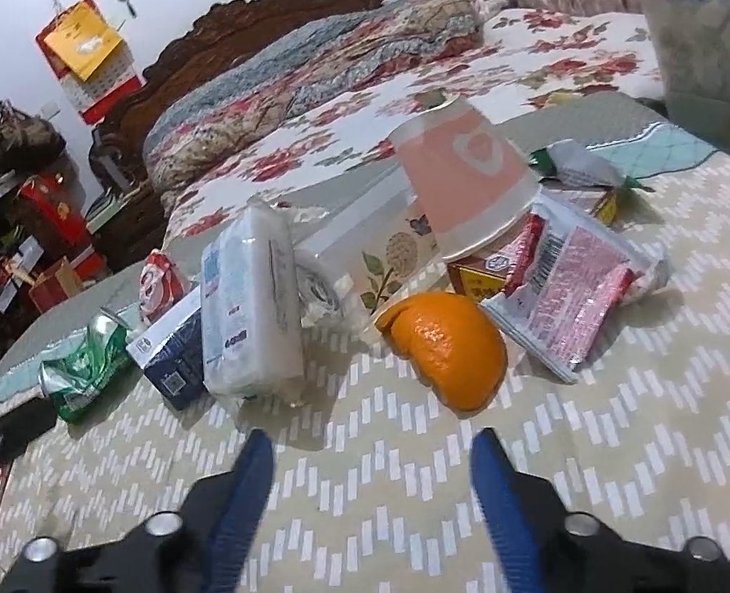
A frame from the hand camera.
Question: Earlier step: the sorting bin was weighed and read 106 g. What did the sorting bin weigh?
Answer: The sorting bin weighed 106 g.

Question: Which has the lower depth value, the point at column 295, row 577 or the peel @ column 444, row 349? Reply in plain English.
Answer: It's the point at column 295, row 577.

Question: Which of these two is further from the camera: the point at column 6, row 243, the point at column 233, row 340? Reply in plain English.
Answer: It would be the point at column 6, row 243.

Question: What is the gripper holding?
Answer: Nothing, it's empty

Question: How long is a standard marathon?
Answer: A standard marathon is about 42.2 kilometres long.

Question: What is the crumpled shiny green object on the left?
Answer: It is a crushed drink can.

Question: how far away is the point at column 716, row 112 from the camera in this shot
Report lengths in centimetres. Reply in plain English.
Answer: 41.4 cm or so.

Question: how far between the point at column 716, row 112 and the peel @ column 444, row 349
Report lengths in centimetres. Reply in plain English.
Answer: 56.5 cm or so.

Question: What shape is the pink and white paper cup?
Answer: A tapered cylinder

